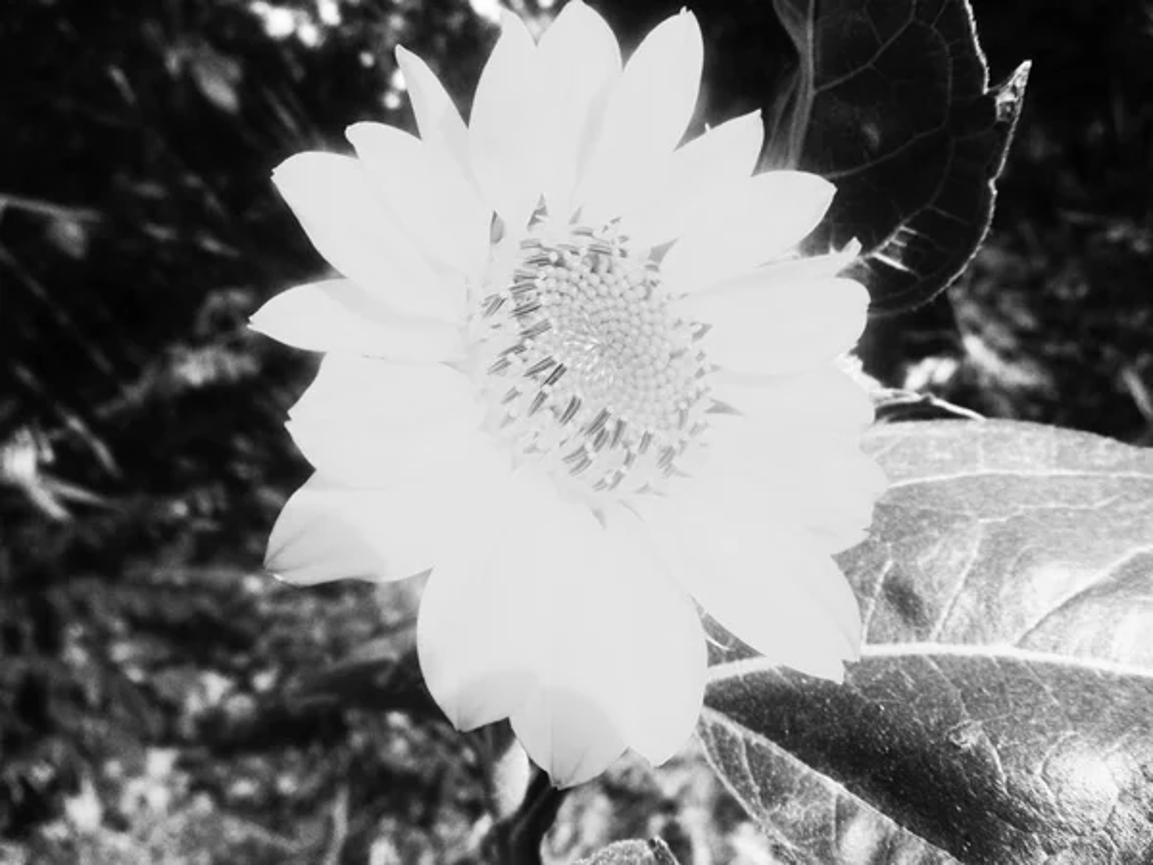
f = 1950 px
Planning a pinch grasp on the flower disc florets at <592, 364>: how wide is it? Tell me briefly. Around 1.6 inches across.
